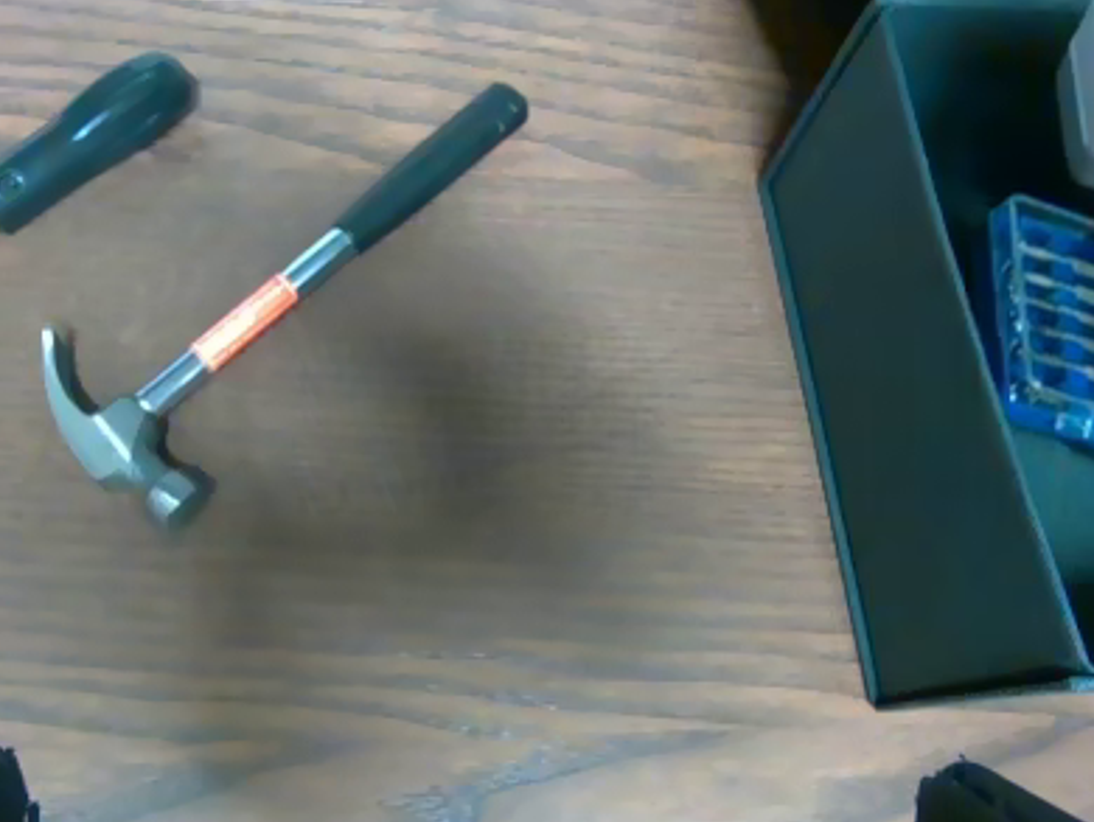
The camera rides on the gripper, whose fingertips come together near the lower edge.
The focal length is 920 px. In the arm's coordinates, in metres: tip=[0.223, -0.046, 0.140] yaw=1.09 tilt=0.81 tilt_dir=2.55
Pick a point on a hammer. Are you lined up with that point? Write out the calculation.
Hammer: at (113, 436)
Going straight down, the gripper lands at: (402, 808)
Offset right in the picture ≈ -0.083 m
Offset up in the picture ≈ 0.094 m
Picture right, in the arm's axes = (cos(yaw), sin(yaw)) = (cos(1.09), sin(1.09)) = (0.462, 0.887)
Picture up, in the arm's axes = (-sin(yaw), cos(yaw)) = (-0.887, 0.462)
Move = offset right × picture right + offset up × picture up = -0.083 × (0.462, 0.887) + 0.094 × (-0.887, 0.462) = (-0.122, -0.030) m
New position = tip + move = (0.223, -0.046) + (-0.122, -0.030) = (0.101, -0.076) m
Distance to move = √((-0.122)² + (-0.030)²) = 0.126 m
Lined up (within 0.02 m)? 0.126 ≥ 0.02, so no
